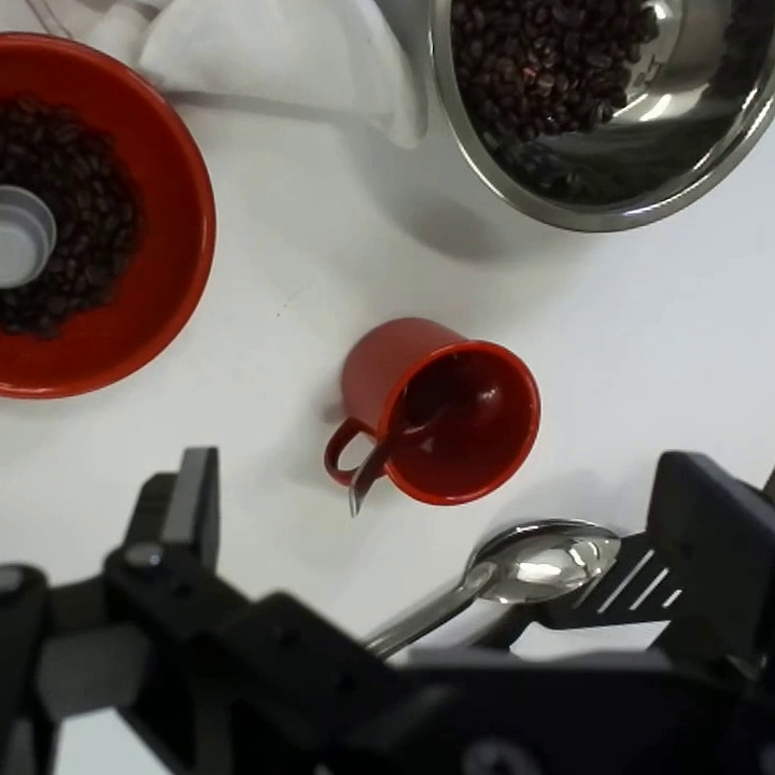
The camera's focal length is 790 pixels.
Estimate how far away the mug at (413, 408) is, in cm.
43.9
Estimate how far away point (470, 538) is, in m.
0.532
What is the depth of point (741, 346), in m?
0.530
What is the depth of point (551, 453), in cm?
52.5
